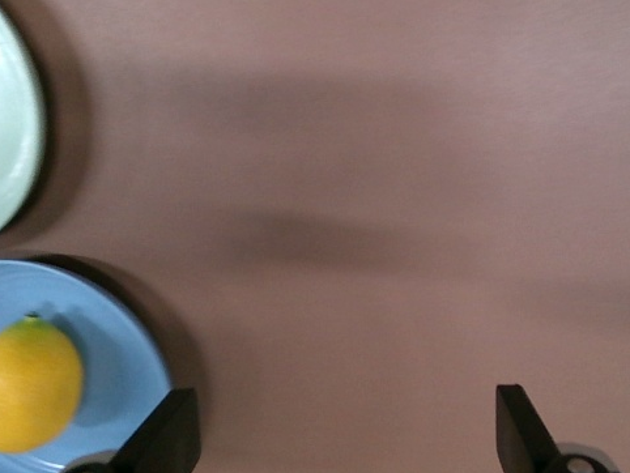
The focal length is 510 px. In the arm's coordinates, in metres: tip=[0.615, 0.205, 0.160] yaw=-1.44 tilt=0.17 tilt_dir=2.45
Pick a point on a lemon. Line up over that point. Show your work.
Lemon: pixel (22, 379)
Spot straight below the gripper: (393, 246)
Gap right in the picture ~ -0.222 m
Gap up in the picture ~ -0.073 m
Picture right, in the arm's axes = (cos(yaw), sin(yaw)) = (cos(-1.44), sin(-1.44)) = (0.130, -0.991)
Picture up, in the arm's axes = (-sin(yaw), cos(yaw)) = (0.991, 0.130)
Move = gap right * picture right + gap up * picture up = -0.222 * (0.130, -0.991) + (-0.073) * (0.991, 0.130) = (-0.101, 0.211) m
Goal = tip + move = (0.615, 0.205) + (-0.101, 0.211) = (0.514, 0.416) m
Distance to move = sqrt((-0.101)**2 + 0.211**2) = 0.234 m
Already lined up (within 0.02 m)? 0.234 >= 0.02, so no
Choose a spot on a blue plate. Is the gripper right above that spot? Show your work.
Blue plate: pixel (127, 379)
Spot straight below the gripper: (393, 246)
Gap right in the picture ~ -0.188 m
Gap up in the picture ~ -0.099 m
Picture right, in the arm's axes = (cos(yaw), sin(yaw)) = (cos(-1.44), sin(-1.44)) = (0.130, -0.991)
Picture up, in the arm's axes = (-sin(yaw), cos(yaw)) = (0.991, 0.130)
Move = gap right * picture right + gap up * picture up = -0.188 * (0.130, -0.991) + (-0.099) * (0.991, 0.130) = (-0.123, 0.173) m
Goal = tip + move = (0.615, 0.205) + (-0.123, 0.173) = (0.492, 0.378) m
Distance to move = sqrt((-0.123)**2 + 0.173**2) = 0.212 m
Lined up (within 0.02 m)? 0.212 >= 0.02, so no
